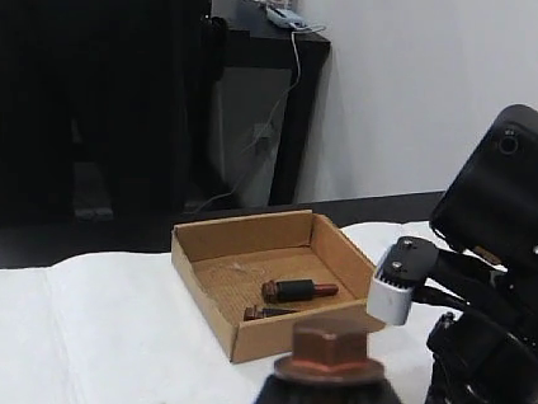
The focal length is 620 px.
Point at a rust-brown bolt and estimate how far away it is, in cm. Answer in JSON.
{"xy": [277, 292], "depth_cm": 55.8}
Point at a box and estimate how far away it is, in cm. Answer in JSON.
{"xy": [223, 258], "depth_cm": 61.6}
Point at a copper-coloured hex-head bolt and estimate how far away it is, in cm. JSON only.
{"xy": [330, 347], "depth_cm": 10.6}
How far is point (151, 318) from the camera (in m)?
0.521
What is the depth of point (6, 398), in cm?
42.4
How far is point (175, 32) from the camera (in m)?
0.869
